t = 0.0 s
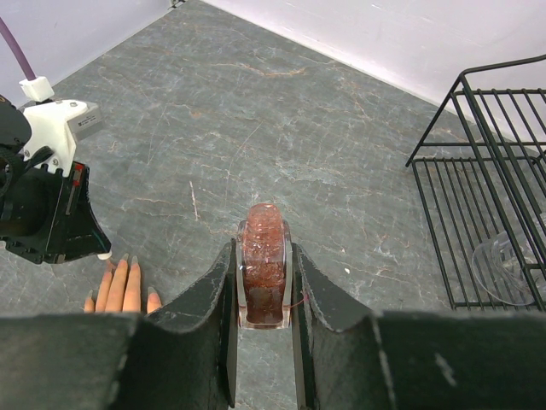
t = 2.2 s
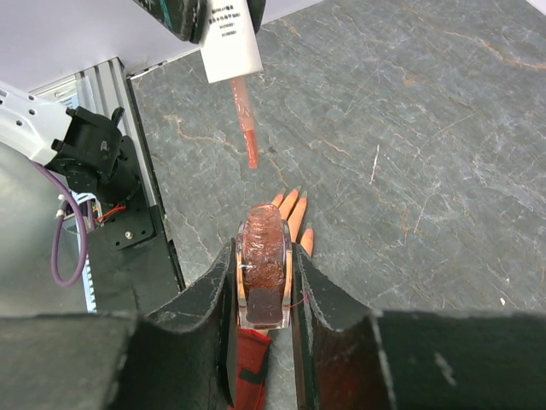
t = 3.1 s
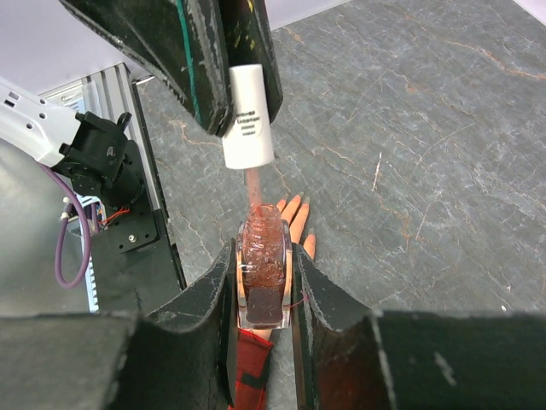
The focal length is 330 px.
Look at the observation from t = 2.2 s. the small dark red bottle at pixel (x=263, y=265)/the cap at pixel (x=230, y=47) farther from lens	the small dark red bottle
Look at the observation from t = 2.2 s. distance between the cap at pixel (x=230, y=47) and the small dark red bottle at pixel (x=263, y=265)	0.068 m
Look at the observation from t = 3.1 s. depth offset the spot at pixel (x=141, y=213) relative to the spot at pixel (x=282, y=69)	-0.106 m
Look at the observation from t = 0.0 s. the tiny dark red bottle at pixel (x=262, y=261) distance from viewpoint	0.115 m
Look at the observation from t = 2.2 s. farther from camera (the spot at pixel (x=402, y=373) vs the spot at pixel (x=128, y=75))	the spot at pixel (x=128, y=75)
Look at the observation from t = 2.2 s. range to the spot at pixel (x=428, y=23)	0.589 m
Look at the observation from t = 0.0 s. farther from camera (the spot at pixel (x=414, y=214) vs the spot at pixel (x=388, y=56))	the spot at pixel (x=388, y=56)
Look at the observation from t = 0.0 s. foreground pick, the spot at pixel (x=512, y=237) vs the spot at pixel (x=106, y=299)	the spot at pixel (x=512, y=237)
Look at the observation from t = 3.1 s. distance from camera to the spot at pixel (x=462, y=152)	0.483 m
